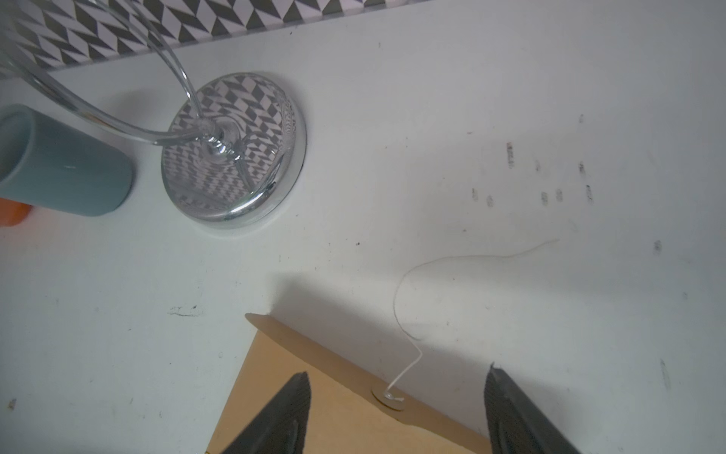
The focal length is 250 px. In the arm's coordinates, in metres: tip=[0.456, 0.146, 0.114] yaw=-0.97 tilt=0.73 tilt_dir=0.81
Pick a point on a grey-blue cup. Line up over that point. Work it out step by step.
Grey-blue cup: pixel (76, 159)
Where the gripper would land: (405, 341)
Offset right in the picture ≈ -0.296 m
Offset up in the picture ≈ 0.142 m
Picture right, in the arm's axes = (cos(yaw), sin(yaw)) = (cos(-0.97), sin(-0.97)) = (0.565, -0.825)
Picture up, in the arm's axes = (-sin(yaw), cos(yaw)) = (0.825, 0.565)
Move = offset right × picture right + offset up × picture up = -0.296 × (0.565, -0.825) + 0.142 × (0.825, 0.565) = (-0.050, 0.324) m
Target = tip + move = (0.456, 0.146) + (-0.050, 0.324) = (0.406, 0.470) m
Distance to move = √((-0.050)² + 0.324²) = 0.328 m
Lined up to begin with (within 0.02 m)? 0.328 ≥ 0.02, so no
